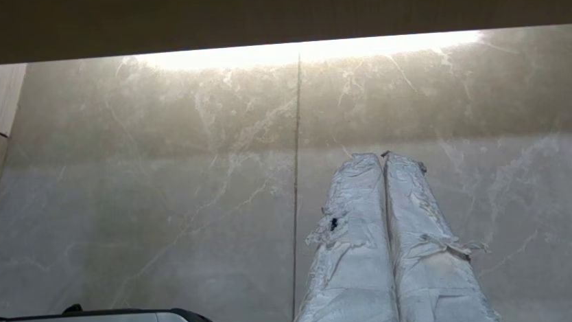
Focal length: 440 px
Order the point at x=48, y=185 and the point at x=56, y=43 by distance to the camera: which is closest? The point at x=56, y=43.
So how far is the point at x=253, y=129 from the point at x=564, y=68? 0.532 m.
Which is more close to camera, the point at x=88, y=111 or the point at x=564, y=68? The point at x=564, y=68.
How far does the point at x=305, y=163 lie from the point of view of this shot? 0.726 m.
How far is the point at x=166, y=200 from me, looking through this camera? 0.742 m.
